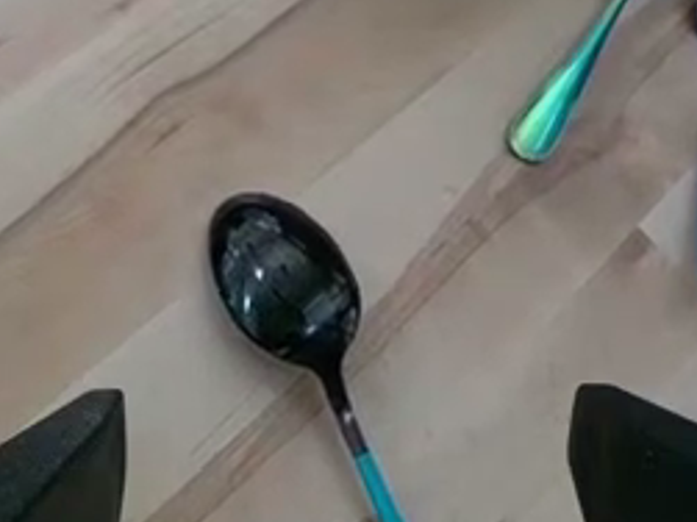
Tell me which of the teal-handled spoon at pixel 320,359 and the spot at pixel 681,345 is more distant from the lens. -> the spot at pixel 681,345
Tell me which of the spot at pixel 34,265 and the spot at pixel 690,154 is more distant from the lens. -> the spot at pixel 690,154
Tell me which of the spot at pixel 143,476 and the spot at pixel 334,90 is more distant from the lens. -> the spot at pixel 334,90
